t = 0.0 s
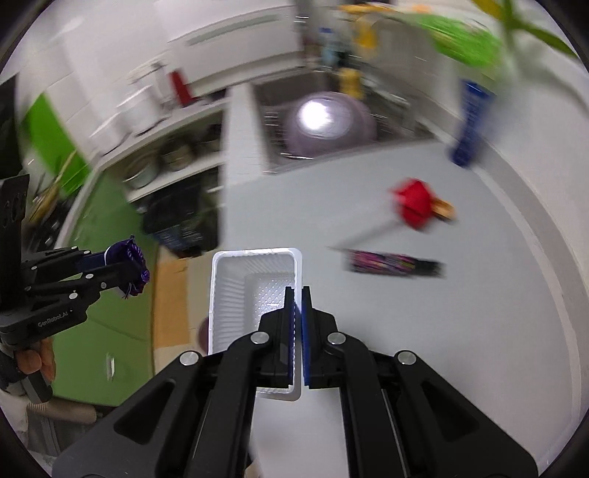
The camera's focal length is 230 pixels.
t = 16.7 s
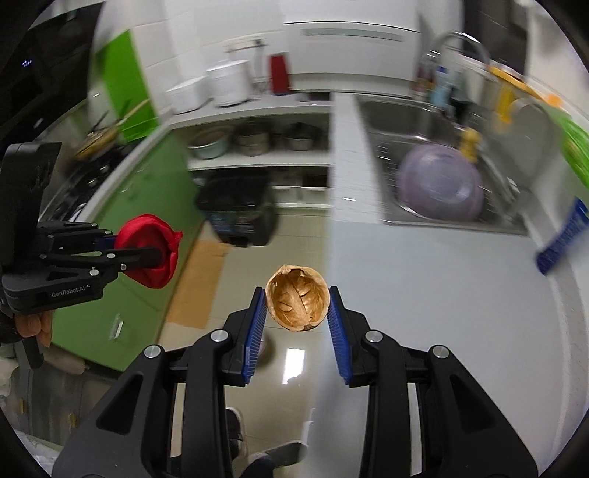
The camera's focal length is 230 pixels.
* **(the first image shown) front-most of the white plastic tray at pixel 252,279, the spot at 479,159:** white plastic tray at pixel 252,279
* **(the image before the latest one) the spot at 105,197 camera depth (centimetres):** 97.0
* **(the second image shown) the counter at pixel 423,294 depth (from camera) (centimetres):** 28.3
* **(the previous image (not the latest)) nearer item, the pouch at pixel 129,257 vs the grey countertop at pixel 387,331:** pouch
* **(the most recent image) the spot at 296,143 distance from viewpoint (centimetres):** 125.7
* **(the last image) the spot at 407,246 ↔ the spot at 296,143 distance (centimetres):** 109.6
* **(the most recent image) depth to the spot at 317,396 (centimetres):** 22.1
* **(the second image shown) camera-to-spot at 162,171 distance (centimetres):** 105.7
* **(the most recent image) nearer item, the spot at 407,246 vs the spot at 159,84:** spot at 407,246
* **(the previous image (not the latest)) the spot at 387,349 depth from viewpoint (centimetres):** 22.1
